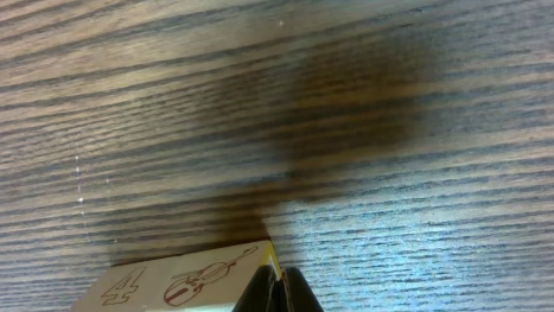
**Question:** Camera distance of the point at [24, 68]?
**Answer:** In this image, the depth of the point at [24, 68] is roughly 0.118 m.

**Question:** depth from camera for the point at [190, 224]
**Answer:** Seen from the camera, the point at [190, 224] lies at a depth of 0.125 m.

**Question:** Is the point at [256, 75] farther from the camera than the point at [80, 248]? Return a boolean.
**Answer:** False

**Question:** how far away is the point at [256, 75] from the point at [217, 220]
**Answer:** The 3D distance between the point at [217, 220] and the point at [256, 75] comes to 0.048 m.

